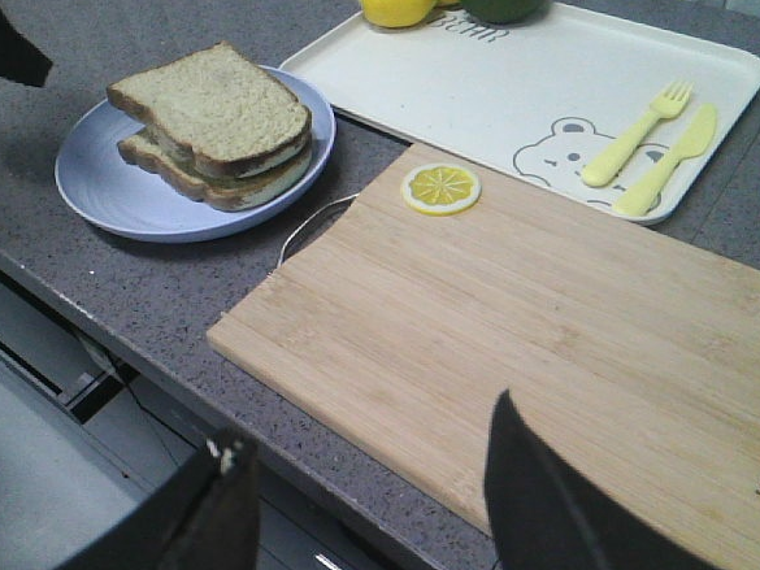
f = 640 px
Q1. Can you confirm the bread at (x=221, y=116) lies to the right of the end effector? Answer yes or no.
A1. No

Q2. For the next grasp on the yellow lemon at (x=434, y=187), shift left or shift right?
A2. right

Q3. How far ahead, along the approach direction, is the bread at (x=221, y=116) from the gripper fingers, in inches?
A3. 16.1

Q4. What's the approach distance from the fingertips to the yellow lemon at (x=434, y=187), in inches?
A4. 14.7

